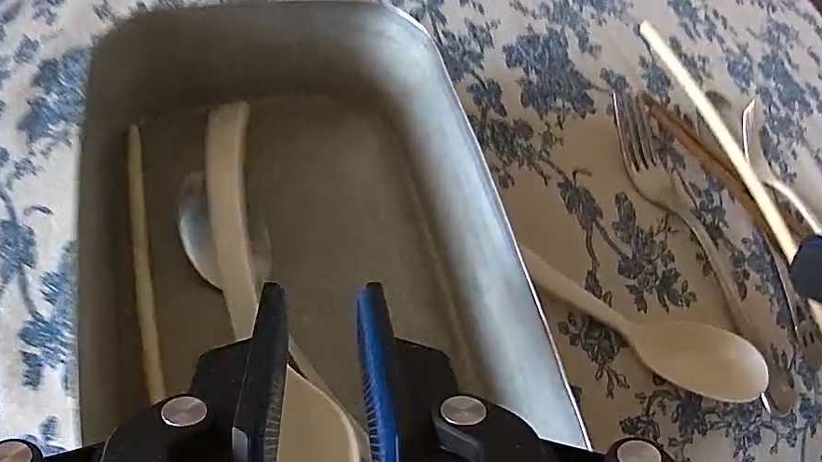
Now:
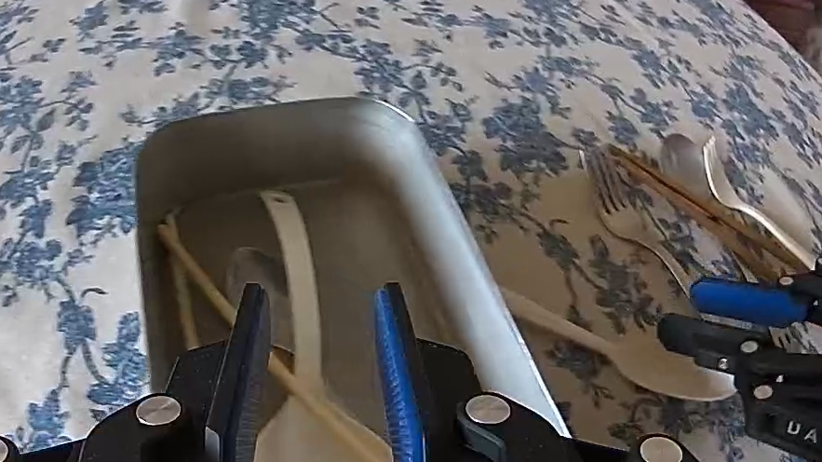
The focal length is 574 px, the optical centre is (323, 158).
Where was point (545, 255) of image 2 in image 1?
[566, 210]
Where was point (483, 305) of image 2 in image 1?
[496, 264]
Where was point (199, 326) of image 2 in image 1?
[154, 260]
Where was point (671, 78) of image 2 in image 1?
[707, 32]
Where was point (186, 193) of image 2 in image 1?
[154, 99]
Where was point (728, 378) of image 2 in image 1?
[758, 374]
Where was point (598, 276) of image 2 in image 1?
[622, 241]
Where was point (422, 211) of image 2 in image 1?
[430, 143]
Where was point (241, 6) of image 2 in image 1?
out of view
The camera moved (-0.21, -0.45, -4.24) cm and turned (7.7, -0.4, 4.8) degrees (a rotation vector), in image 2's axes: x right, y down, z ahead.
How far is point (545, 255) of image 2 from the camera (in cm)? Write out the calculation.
Match in image 1: (566, 210)
Lens distortion: too large to triangulate
Depth ~ 27.0 cm
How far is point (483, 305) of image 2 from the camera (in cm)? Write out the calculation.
Match in image 1: (496, 264)
Lens distortion: small
With the camera's turn undone = (496, 264) rotated by (-7.7, 0.4, -4.8) degrees = (518, 331)
Shift in x = 518 - 483 = 35 px
Pixels from centre = 518 - 323 = 195 px
Depth = (focal length * move right - pixels from centre * move ahead) / shift = (574 * (-0.21) - 195 * (-4.24)) / 35 = (-120.54 - (-826.8)) / 35 = 706.26 / 35 = 20.2 cm
